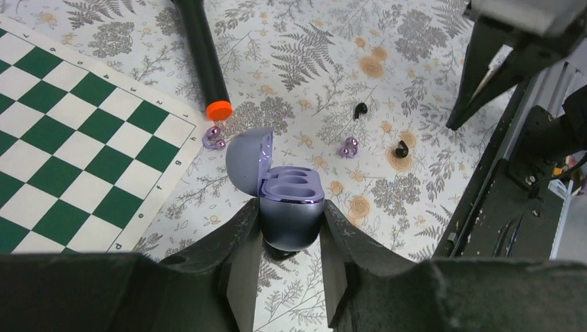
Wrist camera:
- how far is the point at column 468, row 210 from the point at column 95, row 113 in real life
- ~0.520 m
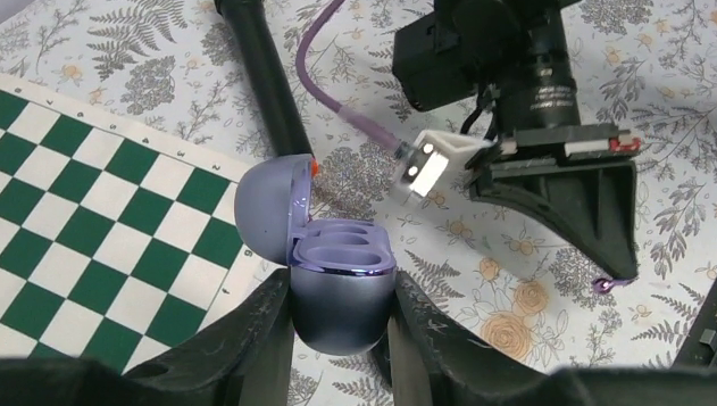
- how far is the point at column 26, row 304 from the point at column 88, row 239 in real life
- ~0.068 m
